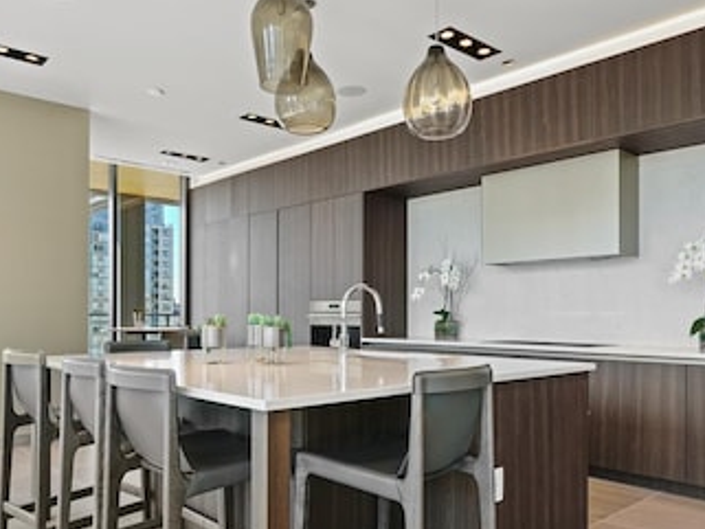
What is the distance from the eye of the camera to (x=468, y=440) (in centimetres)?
197

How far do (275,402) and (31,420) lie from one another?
73.7 inches

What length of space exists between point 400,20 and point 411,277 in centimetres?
275

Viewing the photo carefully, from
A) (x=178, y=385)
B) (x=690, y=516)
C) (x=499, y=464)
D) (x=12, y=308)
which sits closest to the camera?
(x=178, y=385)

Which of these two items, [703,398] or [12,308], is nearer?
[703,398]

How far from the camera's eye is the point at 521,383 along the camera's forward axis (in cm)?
241

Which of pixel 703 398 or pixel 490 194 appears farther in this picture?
pixel 490 194

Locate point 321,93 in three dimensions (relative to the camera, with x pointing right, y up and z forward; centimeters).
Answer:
(-13, 74, 277)

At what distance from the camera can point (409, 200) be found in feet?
20.2

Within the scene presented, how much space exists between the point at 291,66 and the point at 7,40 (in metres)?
2.63

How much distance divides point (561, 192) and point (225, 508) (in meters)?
3.28

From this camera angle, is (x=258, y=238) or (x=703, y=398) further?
(x=258, y=238)

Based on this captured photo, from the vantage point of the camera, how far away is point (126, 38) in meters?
4.13

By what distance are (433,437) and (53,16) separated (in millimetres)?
3484

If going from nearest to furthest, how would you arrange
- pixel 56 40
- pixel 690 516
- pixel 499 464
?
pixel 499 464, pixel 690 516, pixel 56 40

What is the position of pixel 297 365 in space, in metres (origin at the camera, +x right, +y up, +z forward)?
(-0.23, -0.44, 2.63)

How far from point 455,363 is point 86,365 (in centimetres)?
142

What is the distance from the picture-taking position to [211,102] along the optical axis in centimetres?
534

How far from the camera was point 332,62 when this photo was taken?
14.5ft

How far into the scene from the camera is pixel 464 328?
217 inches

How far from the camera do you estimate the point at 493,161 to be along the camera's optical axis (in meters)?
4.71

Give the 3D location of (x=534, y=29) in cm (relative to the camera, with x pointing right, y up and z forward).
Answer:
(113, 144, 389)

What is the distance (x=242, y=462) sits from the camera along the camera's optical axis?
2012 millimetres
